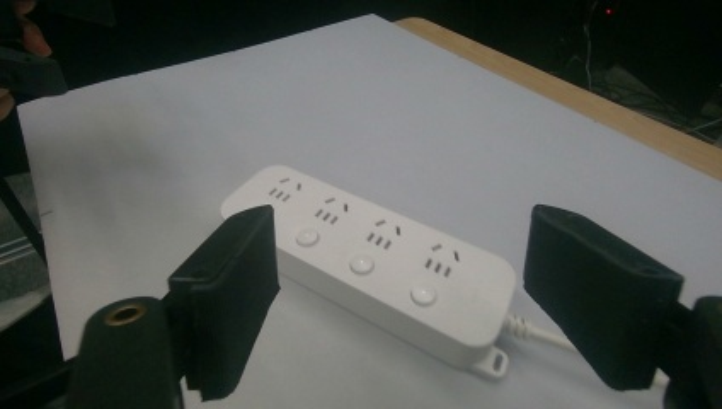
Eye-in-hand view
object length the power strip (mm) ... 200
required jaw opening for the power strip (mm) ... 72
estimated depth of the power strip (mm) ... 224
